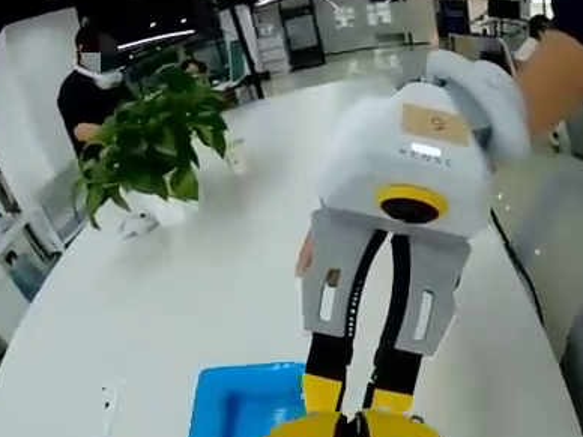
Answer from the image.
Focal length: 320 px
Q1. how far is the surface at (331, 280) from the surface at (579, 395) in real life
A: 32.6cm
B: 55.8cm
C: 95.5cm
A1. A

Q2. how far away is the surface at (433, 212) from the camera in this shot
A: 19.1cm
B: 11.0cm
A2. B

Q3. what's the real distance the surface at (433, 212) to the surface at (490, 125)
A: 4.5cm
B: 9.7cm
C: 44.8cm
D: 20.9cm
A3. A

Q4. Which one is closer to the lens, the surface at (490, 125) or the surface at (344, 218), in this image?
A: the surface at (344, 218)
B: the surface at (490, 125)
A4. B

Q5. Along the viewing direction, how far away is the surface at (293, 174)?
A: 273.5cm
B: 143.5cm
C: 75.3cm
D: 521.5cm
A5. C

Q6. Need the farther of the surface at (331, 280) and the surface at (579, 395) from the camera.
A: the surface at (331, 280)
B: the surface at (579, 395)
A6. B

